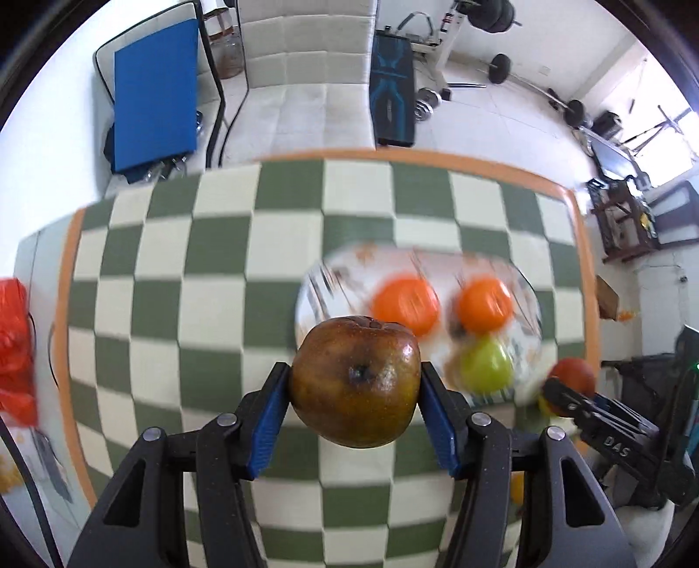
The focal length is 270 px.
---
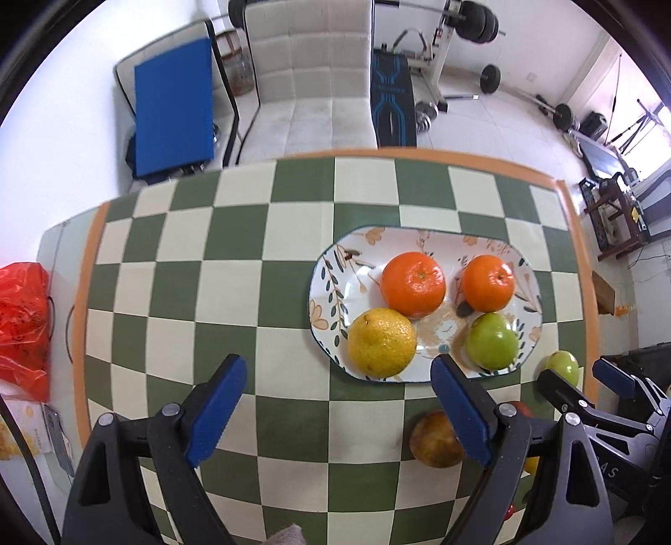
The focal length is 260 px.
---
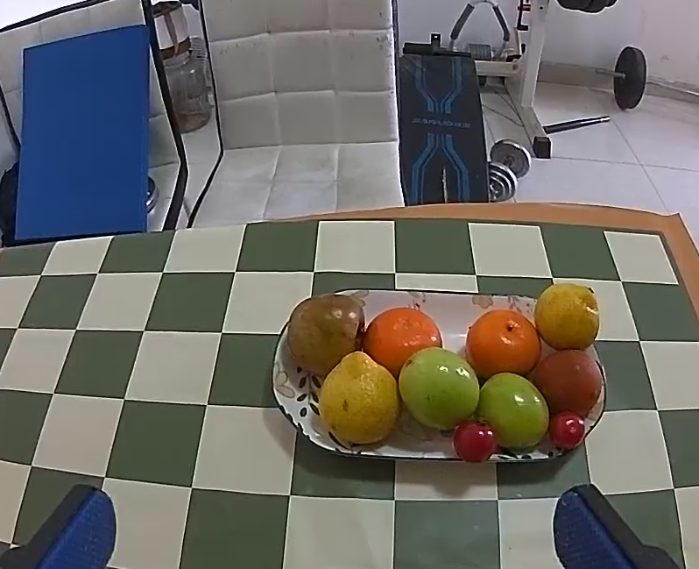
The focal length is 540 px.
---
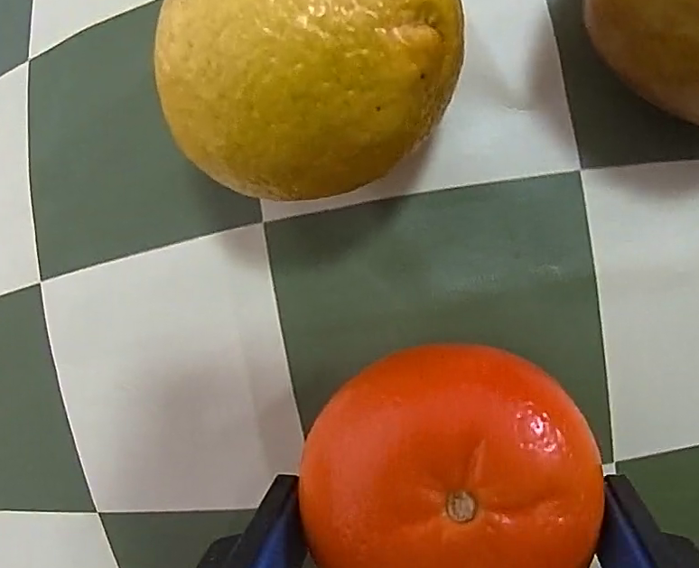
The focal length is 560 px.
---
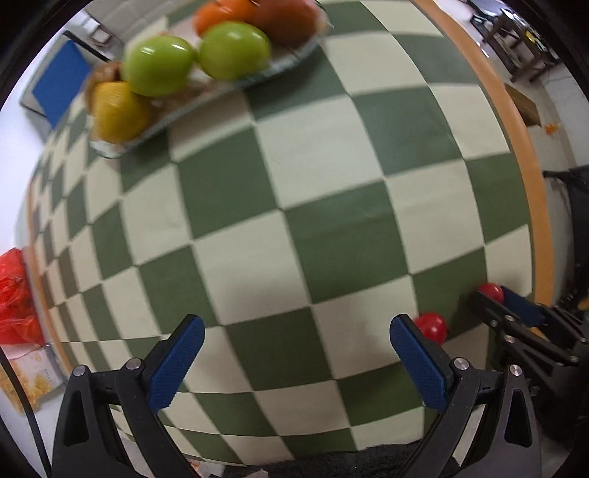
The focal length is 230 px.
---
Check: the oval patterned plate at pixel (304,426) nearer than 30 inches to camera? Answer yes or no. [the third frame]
Yes
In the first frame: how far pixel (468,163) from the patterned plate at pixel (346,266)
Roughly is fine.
9 inches
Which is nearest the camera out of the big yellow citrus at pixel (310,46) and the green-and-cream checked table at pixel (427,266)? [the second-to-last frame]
The big yellow citrus
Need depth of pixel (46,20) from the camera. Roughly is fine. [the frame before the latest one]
6 inches
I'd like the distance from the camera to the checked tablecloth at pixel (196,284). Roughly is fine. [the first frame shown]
10 inches
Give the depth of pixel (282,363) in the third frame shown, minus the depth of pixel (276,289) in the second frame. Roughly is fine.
6 inches
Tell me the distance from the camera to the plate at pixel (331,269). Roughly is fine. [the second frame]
10 inches
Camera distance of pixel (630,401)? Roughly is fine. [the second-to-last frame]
5 inches
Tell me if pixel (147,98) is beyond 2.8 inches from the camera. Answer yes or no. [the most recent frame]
Yes
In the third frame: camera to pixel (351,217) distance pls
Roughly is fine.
23 inches
